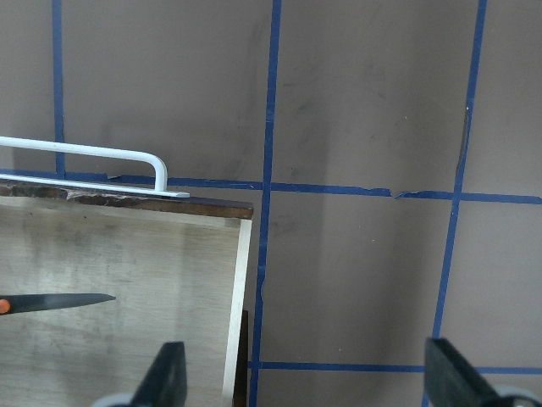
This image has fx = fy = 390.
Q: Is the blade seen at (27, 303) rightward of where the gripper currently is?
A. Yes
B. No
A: B
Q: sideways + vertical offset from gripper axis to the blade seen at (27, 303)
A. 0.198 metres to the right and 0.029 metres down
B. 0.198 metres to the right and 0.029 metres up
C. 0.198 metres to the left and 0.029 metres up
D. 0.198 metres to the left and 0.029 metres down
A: D
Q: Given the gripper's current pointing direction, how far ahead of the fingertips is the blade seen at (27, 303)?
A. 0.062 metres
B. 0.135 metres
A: B
